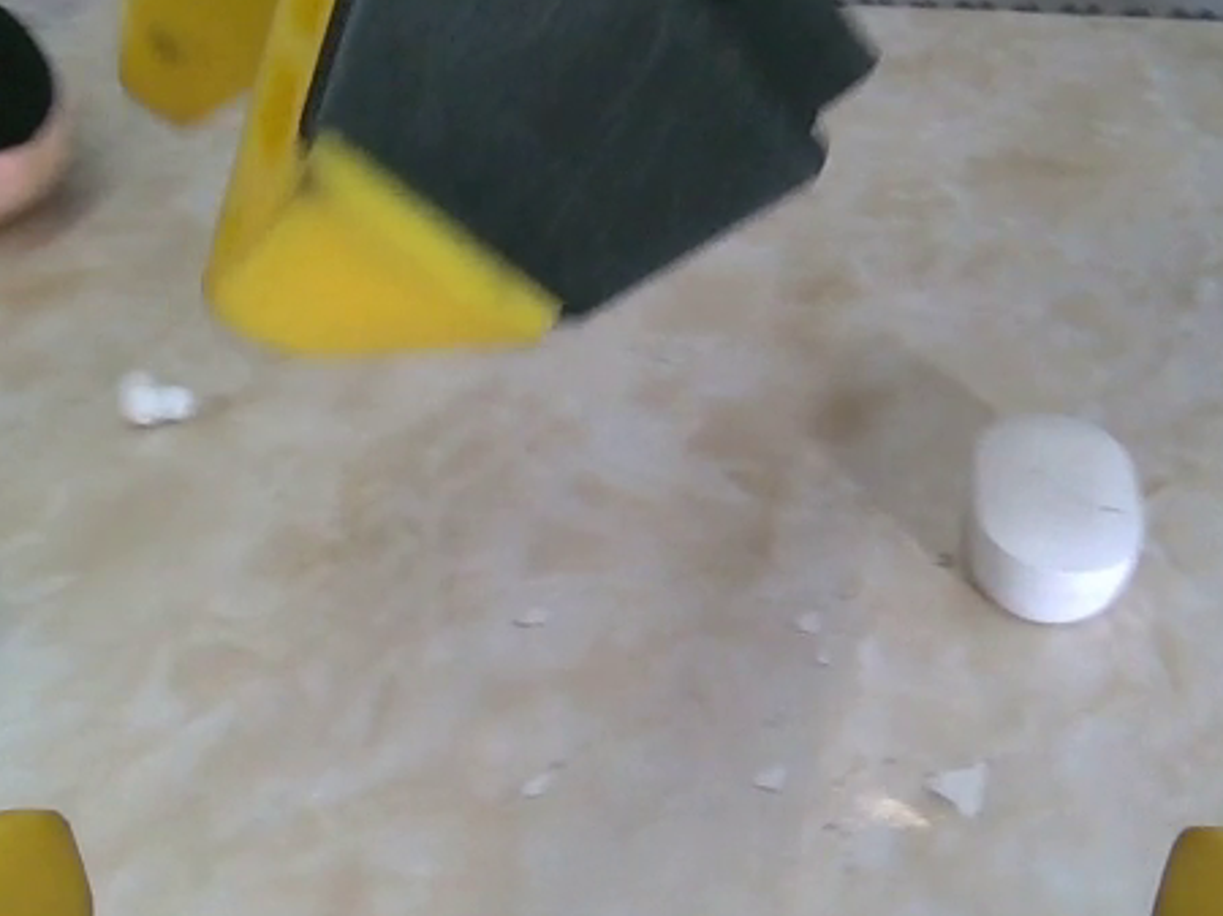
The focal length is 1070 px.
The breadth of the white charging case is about 4.2 cm.
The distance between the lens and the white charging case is 26.3 cm.
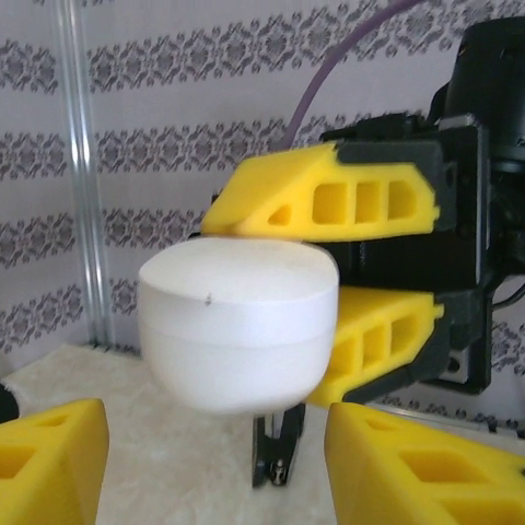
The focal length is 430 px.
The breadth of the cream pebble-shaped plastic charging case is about 3.8 cm.
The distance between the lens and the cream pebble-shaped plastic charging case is 7.4 cm.
